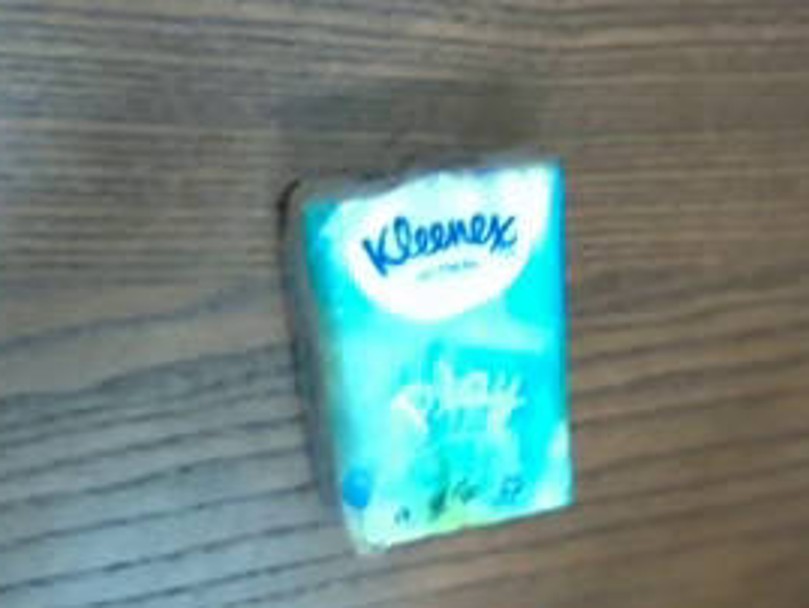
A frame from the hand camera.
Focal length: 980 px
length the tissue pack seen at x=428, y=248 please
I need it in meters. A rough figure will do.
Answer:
0.07
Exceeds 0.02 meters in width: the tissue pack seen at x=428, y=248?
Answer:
yes
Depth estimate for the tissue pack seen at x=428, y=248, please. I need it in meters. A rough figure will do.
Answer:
0.18
